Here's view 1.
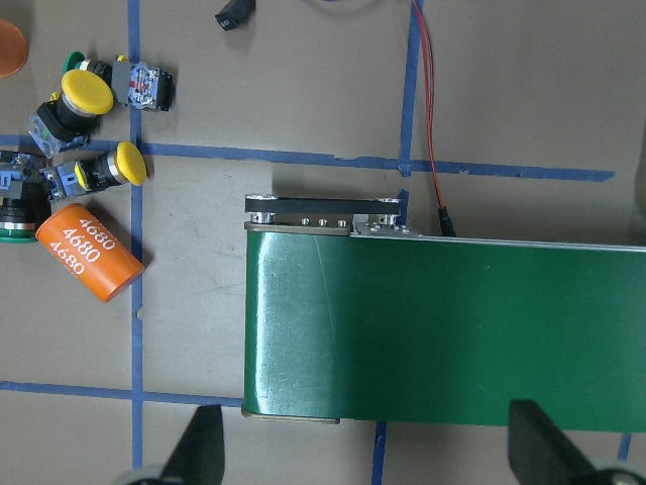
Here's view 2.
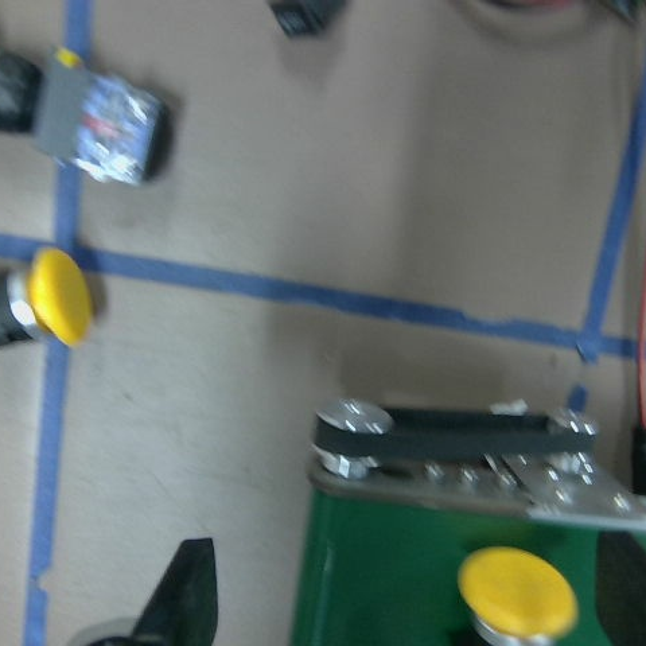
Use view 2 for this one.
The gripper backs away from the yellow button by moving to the left.
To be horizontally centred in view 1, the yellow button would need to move right.
